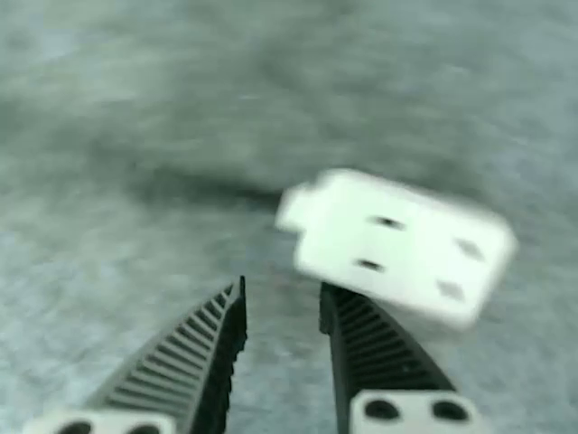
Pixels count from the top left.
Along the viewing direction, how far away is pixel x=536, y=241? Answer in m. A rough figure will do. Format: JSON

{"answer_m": 0.12}

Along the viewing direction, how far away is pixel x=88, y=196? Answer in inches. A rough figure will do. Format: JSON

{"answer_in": 4}

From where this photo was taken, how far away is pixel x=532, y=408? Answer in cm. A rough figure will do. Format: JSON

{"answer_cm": 15}

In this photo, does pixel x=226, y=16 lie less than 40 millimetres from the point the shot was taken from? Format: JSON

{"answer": false}

